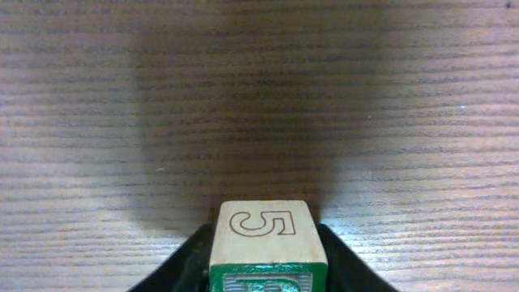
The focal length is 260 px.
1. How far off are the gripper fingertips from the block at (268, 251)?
2.7 centimeters.
